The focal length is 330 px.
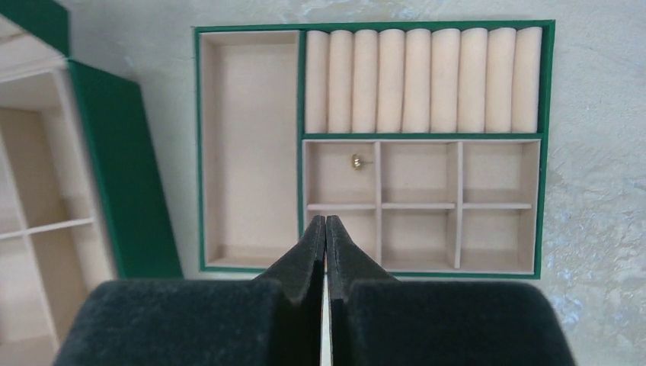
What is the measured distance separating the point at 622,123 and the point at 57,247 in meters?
0.385

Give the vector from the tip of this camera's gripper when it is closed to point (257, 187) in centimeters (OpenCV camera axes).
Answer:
(-4.8, -1.6, 7.7)

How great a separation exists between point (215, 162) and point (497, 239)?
0.196 meters

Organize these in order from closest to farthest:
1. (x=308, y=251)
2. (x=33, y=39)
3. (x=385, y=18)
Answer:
1. (x=308, y=251)
2. (x=33, y=39)
3. (x=385, y=18)

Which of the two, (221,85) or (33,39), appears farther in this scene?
(221,85)

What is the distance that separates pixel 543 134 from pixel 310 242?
16.5cm

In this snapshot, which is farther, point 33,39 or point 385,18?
point 385,18

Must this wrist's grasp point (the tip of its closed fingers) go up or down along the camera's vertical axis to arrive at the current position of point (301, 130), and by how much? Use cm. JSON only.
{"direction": "up", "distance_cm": 5.1}

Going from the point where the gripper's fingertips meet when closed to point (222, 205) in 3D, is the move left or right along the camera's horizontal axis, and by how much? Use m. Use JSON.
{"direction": "left", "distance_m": 0.072}

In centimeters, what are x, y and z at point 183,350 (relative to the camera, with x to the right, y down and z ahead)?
(-1.3, 1.5, 3.0)

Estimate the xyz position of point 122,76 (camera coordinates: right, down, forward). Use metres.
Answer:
(-0.145, -0.079, 0.230)

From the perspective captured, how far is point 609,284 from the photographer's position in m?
0.222

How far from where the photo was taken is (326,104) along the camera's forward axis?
0.207m

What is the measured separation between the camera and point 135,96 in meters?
0.222

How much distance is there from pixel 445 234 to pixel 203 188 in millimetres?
162

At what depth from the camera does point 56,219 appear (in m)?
0.226

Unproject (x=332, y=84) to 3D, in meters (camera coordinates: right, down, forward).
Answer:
(0.002, -0.064, 0.204)

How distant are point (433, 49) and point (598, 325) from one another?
21.8 cm

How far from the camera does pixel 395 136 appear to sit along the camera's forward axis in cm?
20.0

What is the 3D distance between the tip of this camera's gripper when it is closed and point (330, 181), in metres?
0.075

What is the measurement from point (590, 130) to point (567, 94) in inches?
1.09

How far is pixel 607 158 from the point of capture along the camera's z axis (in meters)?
0.216

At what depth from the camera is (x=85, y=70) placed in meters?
0.181

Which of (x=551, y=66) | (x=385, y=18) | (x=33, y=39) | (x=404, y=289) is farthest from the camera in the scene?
(x=385, y=18)

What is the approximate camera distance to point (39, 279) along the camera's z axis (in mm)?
208

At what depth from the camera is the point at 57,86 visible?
0.615 ft

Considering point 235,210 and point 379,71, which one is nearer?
point 379,71
